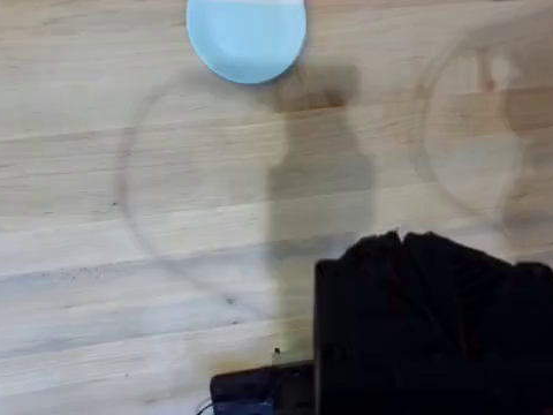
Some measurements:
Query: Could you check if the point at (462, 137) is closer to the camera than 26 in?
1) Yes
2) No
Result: 1
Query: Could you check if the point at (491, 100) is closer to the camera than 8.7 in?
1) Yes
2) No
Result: 2
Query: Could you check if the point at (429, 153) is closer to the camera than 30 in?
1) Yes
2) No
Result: 1
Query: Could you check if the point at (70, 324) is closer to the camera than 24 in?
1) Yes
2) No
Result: 1
